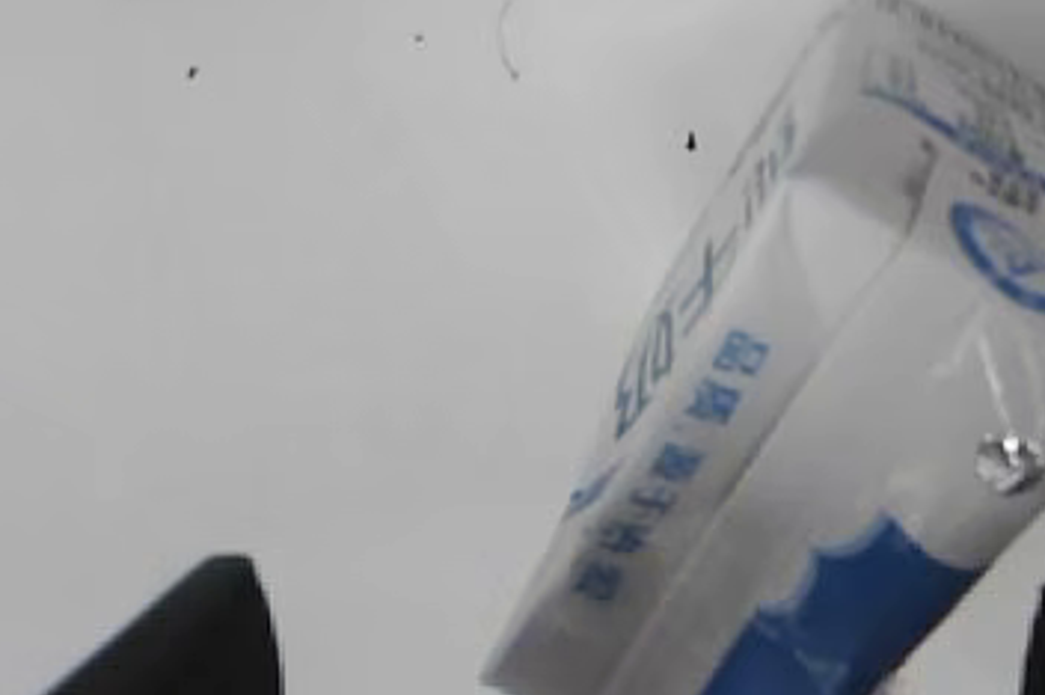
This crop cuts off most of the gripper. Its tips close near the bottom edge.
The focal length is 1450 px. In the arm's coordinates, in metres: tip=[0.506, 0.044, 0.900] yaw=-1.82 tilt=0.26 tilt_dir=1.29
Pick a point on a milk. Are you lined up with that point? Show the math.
Milk: pixel (847, 411)
Going straight down, the gripper lands at: (700, 556)
Error right in the image ~ 0.013 m
Error up in the image ~ 0.017 m
Image right, in the arm's axes = (cos(yaw), sin(yaw)) = (cos(-1.82), sin(-1.82)) = (-0.247, -0.969)
Image up, in the arm's axes = (-sin(yaw), cos(yaw)) = (0.969, -0.247)
Move = error right * image right + error up * image up = 0.013 * (-0.247, -0.969) + 0.017 * (0.969, -0.247) = (0.013, -0.017) m
New position = tip + move = (0.506, 0.044) + (0.013, -0.017) = (0.519, 0.027) m
Length of the move = sqrt(0.013**2 + (-0.017)**2) = 0.021 m
Lined up (within 0.02 m)? 0.021 >= 0.02, so no
